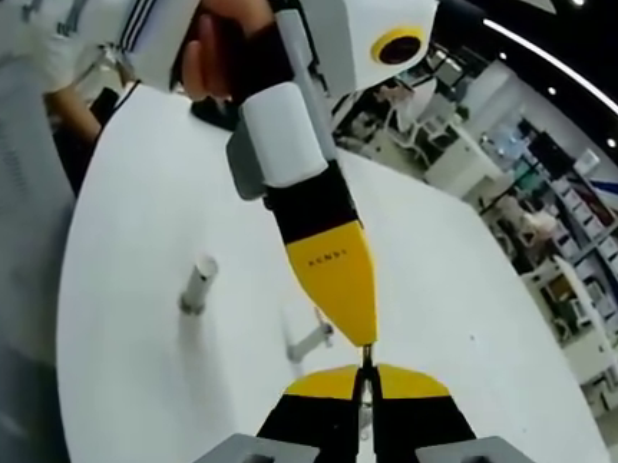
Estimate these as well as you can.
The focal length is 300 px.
Which is further into the scene, the point at (575, 414) or the point at (238, 235)?
A. the point at (238, 235) B. the point at (575, 414)
Answer: B
Which is nearest the camera out of the point at (511, 68) and the point at (426, 172)?
A. the point at (511, 68) B. the point at (426, 172)
Answer: B
Is the point at (205, 118) farther from the camera than the point at (611, 194)?
A. Yes B. No
Answer: B
In three-dimensional space, how far apart are the point at (205, 118) and the point at (426, 172)?
A. 3509 millimeters B. 5279 millimeters
Answer: A
Can you measure the point at (195, 268) to the point at (238, 235)?
A. 131 millimeters B. 76 millimeters
Answer: A
Using depth, how far is the point at (611, 194) from the point at (575, 414)?
A. 5007 millimeters B. 2572 millimeters
Answer: A
